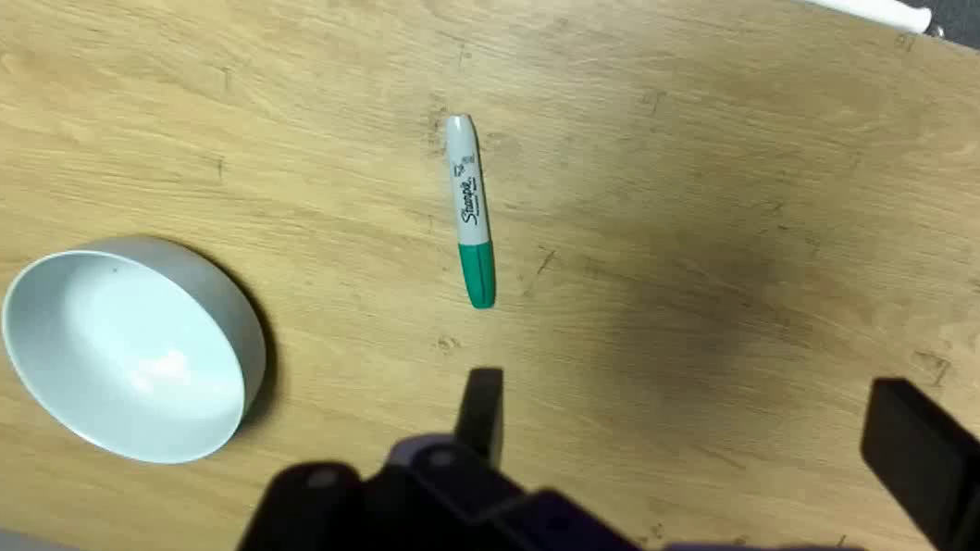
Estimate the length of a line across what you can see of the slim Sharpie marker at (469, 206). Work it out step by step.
Actual size ≈ 13.7 cm
Edge pixels: (458, 116), (483, 308)
Size in the image = sqrt((483 - 458)^2 + (308 - 116)^2) = 194 px
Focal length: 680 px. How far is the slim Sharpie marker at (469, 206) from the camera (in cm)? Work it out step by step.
Distance = focal length * actual size / size in the image = 680 * 13.7 / 194 = 48.0 cm
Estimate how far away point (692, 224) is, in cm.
46.5
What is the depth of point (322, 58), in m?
0.438
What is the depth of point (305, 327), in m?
0.542
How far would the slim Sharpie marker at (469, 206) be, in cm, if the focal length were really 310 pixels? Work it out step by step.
Distance = focal length * actual size / size in the image = 310 * 13.7 / 194 = 21.9 cm
